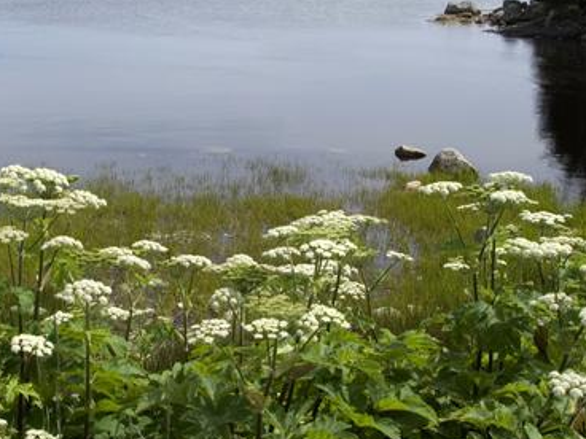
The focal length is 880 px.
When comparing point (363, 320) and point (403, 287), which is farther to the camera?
point (403, 287)

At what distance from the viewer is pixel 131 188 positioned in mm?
19920

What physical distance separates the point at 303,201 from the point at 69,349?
13.1m

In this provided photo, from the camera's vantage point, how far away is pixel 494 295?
6.12 m

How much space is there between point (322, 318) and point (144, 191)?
1518 cm

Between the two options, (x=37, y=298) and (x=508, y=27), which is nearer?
(x=37, y=298)

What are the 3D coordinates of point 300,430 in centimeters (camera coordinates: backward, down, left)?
(-470, 111, -3)

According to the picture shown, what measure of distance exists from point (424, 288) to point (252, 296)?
268 inches

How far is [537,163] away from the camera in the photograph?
2652 centimetres

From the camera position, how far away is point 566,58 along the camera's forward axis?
54472 millimetres

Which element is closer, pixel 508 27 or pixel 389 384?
pixel 389 384

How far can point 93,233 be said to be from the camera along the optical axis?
14840 mm

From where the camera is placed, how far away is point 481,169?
25.5 meters

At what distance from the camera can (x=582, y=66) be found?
5001 centimetres

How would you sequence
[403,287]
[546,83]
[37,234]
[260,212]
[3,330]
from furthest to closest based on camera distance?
1. [546,83]
2. [260,212]
3. [403,287]
4. [37,234]
5. [3,330]

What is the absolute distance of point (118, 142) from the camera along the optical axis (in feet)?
86.4

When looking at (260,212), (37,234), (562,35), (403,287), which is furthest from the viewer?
(562,35)

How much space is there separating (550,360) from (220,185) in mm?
15313

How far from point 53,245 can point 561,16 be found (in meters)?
74.7

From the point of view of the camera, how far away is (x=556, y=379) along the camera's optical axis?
4.21 metres

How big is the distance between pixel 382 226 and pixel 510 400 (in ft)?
35.3

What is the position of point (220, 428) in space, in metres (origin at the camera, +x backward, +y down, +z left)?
(-4.43, 1.05, 0.37)

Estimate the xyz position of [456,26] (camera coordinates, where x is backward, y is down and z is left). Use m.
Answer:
(-80.76, -17.35, -14.44)
